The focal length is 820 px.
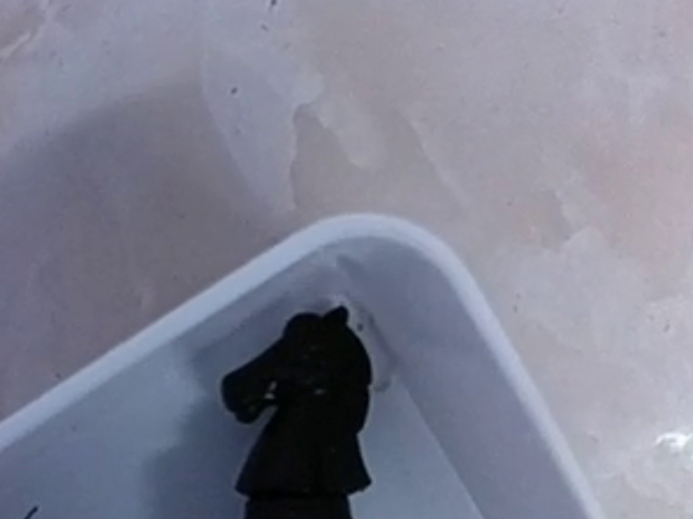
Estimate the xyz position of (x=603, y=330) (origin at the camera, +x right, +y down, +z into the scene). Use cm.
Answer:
(3.5, 0.9, 10.8)

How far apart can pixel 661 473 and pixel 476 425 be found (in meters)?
0.029

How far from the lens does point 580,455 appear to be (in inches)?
4.15

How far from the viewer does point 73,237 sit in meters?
0.099

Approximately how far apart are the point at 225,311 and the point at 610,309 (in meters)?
0.052

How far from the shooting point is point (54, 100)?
101 mm

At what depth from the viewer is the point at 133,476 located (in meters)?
0.094

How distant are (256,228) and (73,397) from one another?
31 mm

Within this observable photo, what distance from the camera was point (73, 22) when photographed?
10.2 cm

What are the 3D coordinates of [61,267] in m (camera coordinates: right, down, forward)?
(-0.035, 0.001, 0.098)

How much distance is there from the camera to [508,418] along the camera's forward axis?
10.4cm

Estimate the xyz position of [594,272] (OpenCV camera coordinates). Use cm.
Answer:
(3.4, 0.1, 10.9)

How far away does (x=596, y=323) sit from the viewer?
0.108m

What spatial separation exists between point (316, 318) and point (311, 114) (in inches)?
1.11

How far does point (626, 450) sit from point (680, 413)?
0.033ft

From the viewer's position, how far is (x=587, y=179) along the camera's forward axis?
0.111 metres

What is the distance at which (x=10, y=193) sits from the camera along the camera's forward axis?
98 mm

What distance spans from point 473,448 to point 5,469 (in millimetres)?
59
